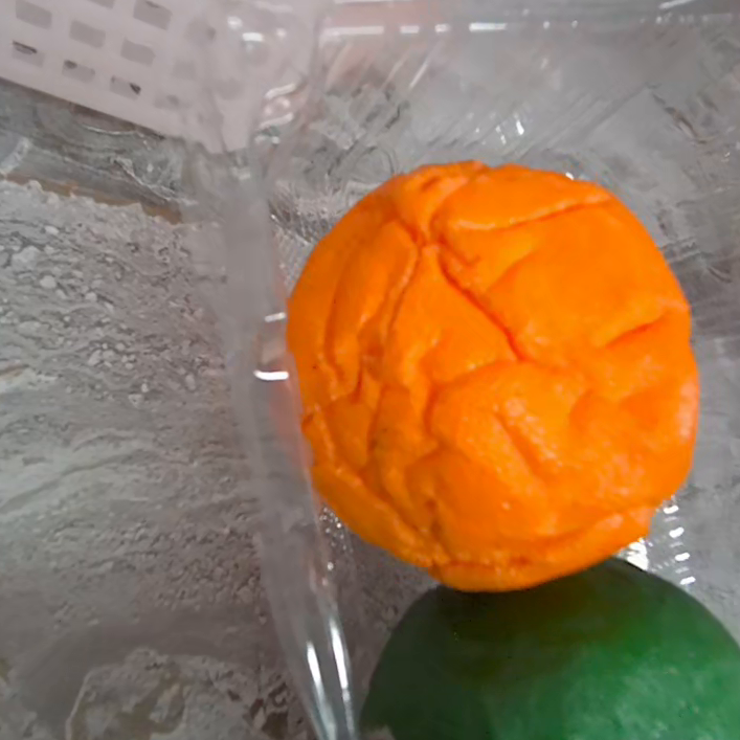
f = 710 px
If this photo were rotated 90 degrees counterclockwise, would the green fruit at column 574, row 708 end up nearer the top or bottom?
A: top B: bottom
A: top
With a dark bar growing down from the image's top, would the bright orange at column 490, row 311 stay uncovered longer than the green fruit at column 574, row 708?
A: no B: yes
A: no
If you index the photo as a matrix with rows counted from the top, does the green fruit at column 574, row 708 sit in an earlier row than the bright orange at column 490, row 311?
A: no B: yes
A: no
